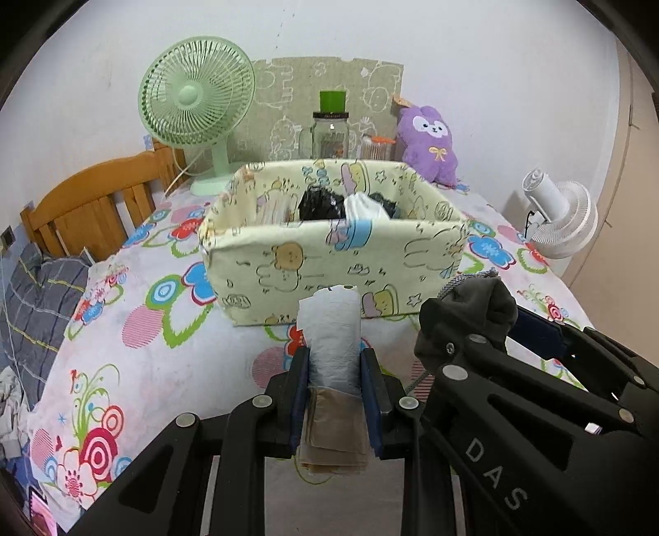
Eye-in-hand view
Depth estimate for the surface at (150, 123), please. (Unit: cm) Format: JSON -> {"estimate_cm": 29.3}
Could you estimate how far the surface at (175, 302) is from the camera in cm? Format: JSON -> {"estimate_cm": 23.8}
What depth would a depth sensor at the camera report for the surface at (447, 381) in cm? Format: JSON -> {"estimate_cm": 5.4}
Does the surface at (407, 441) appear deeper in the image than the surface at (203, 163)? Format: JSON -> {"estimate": false}
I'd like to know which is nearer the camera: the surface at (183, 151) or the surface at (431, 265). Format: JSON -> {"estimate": "surface at (431, 265)"}
